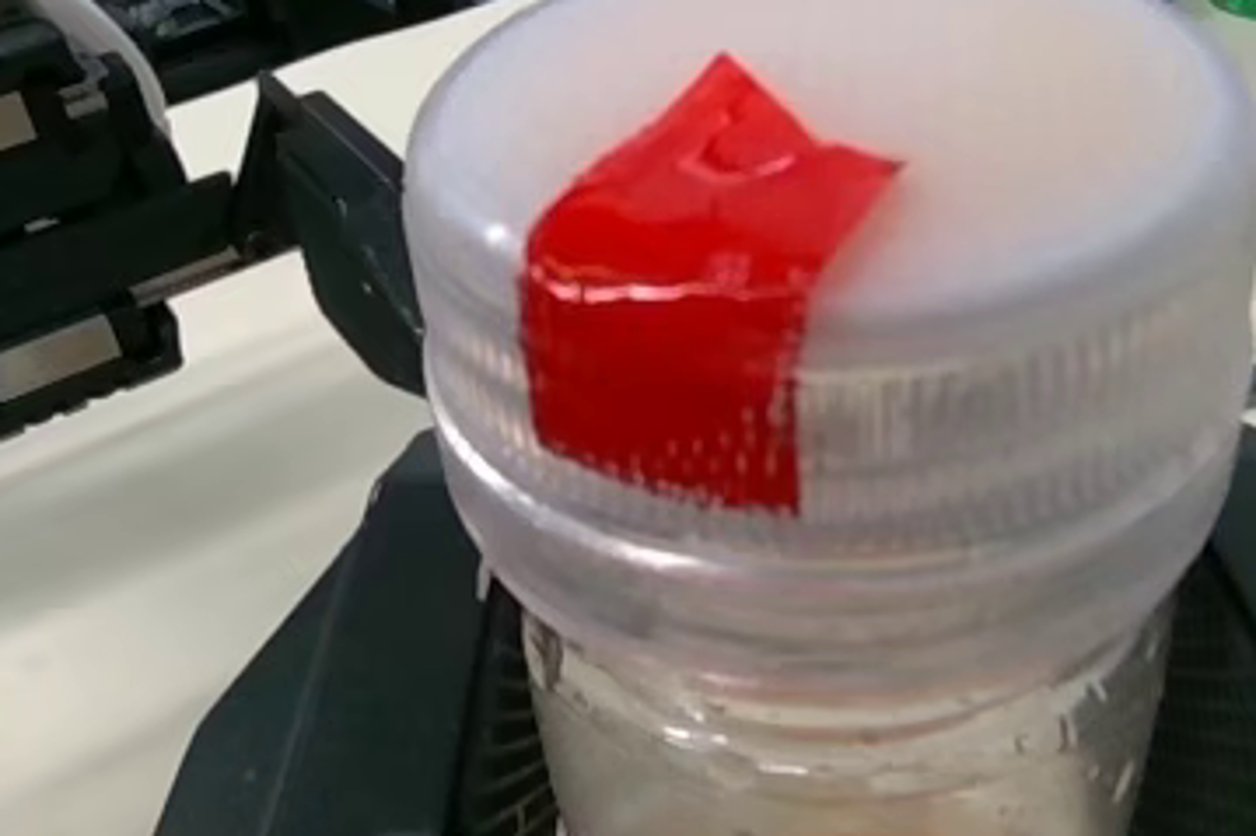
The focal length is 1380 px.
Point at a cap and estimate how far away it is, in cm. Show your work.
Location: (830, 243)
Opposite edges: (425, 307), (1247, 307)
Size in pixels = 1247 - 425 = 822 px
Actual size ≈ 3.6 cm
Distance from the camera = focal length * actual size / size in pixels = 1380 * 3.6 / 822 = 6.0 cm
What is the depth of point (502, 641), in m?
0.066
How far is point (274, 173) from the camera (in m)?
0.191
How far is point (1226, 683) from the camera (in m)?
0.065
